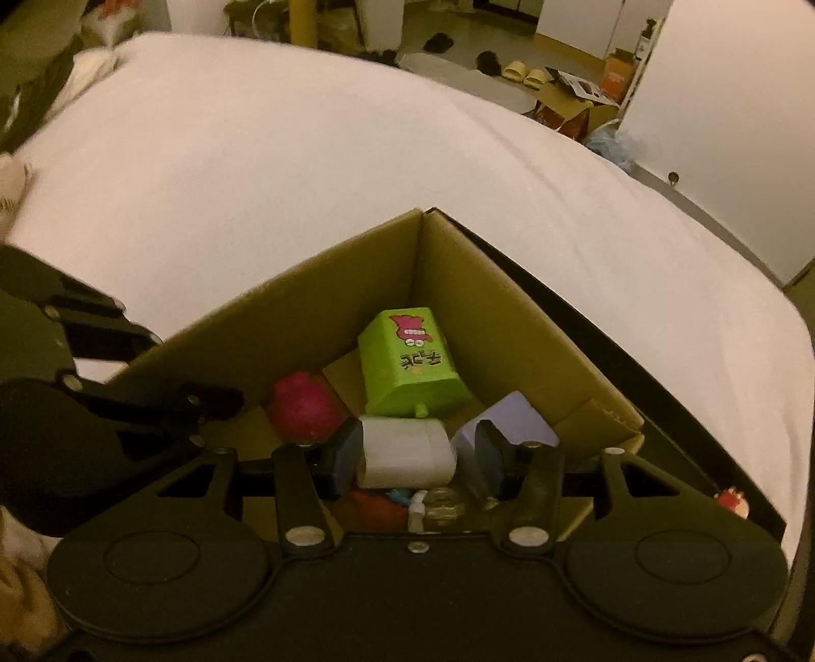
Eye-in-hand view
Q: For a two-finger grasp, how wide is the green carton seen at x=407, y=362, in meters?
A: 0.051
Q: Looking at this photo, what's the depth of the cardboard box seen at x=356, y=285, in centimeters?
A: 19.9
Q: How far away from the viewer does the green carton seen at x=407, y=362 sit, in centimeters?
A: 19.7
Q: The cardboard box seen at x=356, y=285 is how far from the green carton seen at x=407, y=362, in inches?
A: 1.9
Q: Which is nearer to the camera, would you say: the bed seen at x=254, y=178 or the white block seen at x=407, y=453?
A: white block
